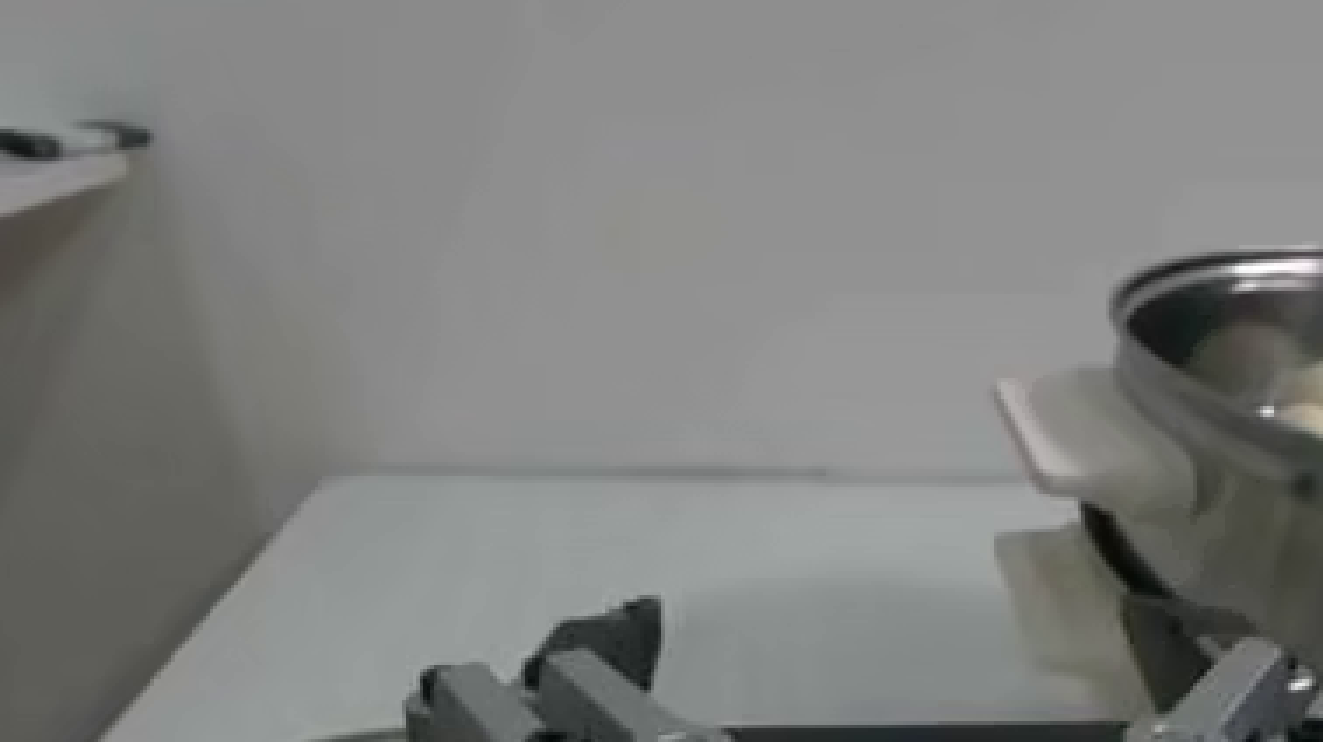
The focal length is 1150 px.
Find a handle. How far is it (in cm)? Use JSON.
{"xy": [1100, 460], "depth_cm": 33.4}
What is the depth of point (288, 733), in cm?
50.2
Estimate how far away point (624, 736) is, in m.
0.163
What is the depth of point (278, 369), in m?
0.730
